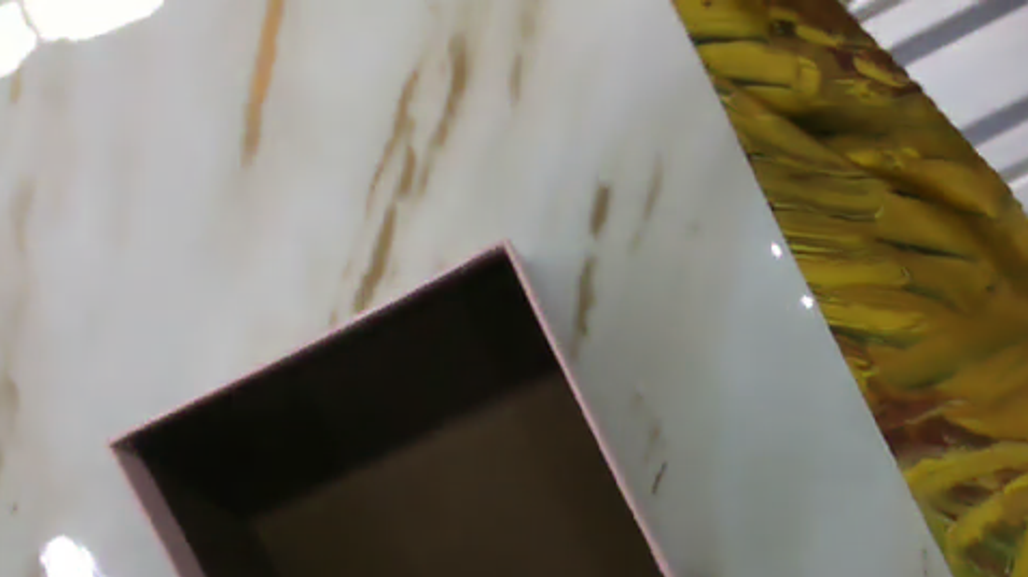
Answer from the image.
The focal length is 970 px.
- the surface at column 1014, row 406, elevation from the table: 0 cm
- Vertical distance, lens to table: 38 cm
